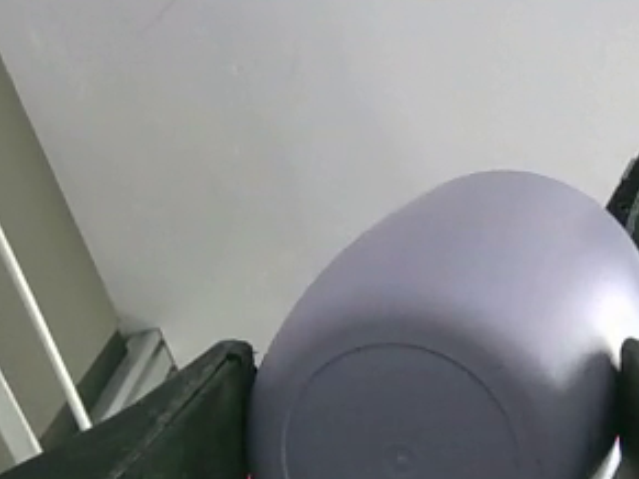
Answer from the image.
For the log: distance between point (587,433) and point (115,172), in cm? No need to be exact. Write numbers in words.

seventy-two centimetres

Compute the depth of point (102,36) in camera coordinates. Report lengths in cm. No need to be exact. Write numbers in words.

seventy-six centimetres

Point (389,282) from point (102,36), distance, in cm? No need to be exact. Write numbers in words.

sixty-nine centimetres

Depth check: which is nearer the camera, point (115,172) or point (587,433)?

point (587,433)

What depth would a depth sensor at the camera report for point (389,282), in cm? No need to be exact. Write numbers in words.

thirteen centimetres

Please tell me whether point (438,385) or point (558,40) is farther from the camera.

point (558,40)

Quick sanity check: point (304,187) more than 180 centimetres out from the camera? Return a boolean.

false

